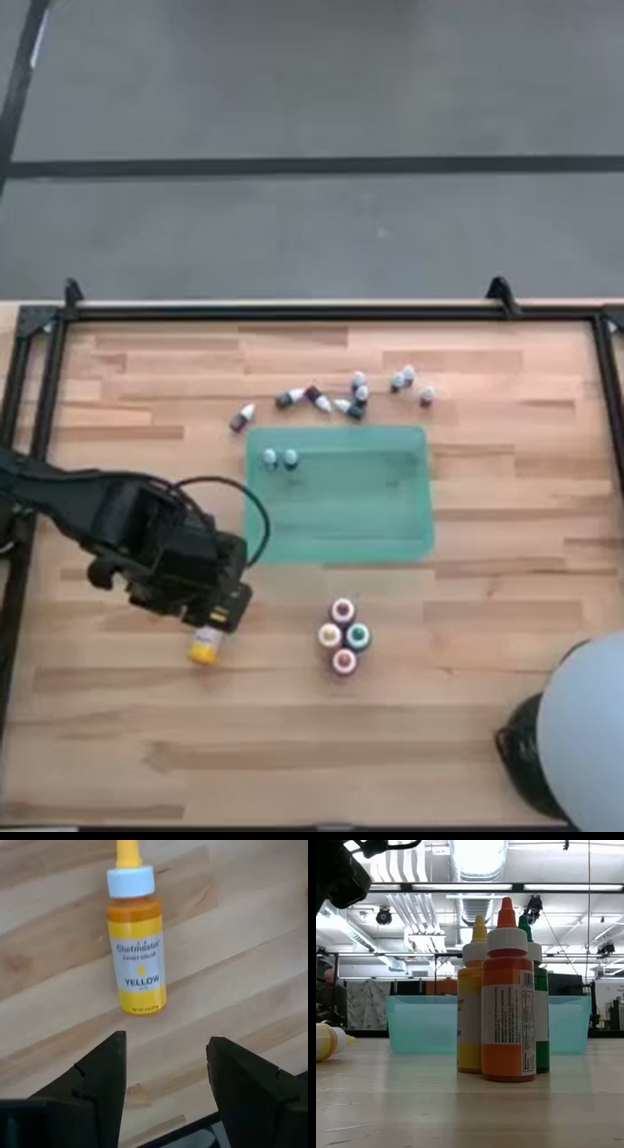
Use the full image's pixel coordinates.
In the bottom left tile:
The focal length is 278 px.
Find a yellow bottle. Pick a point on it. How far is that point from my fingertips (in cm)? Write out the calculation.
Where the fingertips would meet: pixel (170, 1045), depth: about 11.0 cm
Yellow bottle: pixel (136, 961), depth: about 17.0 cm
Forward = object depth - fingertip depth = 17.0 - 11.0 = 6.0 cm
Right of the fingertips: about -1.6 cm
Down from the fingertips: about -4.1 cm
Total distance = sqrt(forward^2 + right^2 + down^2) = sqrt(6.0^2 + (-1.6)^2 + (-4.1)^2) = 7.4 cm
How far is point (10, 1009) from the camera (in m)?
0.204
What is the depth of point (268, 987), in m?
0.250
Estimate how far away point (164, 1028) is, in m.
0.245
